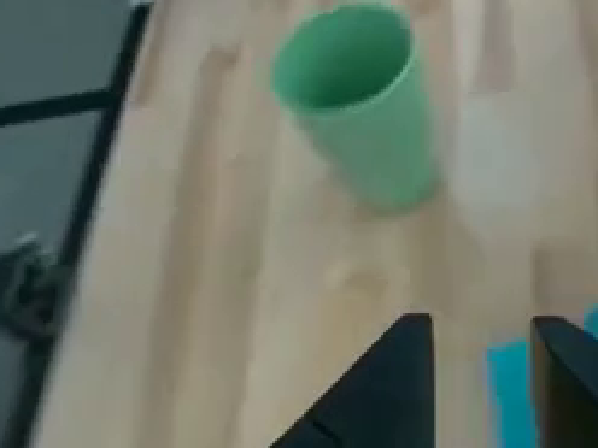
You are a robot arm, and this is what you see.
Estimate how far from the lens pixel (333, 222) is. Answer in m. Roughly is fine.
About 0.53 m.
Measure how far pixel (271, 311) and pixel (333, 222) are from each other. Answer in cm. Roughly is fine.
Looks like 7 cm.
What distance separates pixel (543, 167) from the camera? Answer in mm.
493 mm.
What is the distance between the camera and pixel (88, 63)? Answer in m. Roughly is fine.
2.13 m, roughly.
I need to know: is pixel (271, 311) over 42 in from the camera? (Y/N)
N
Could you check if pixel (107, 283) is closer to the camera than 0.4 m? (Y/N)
N
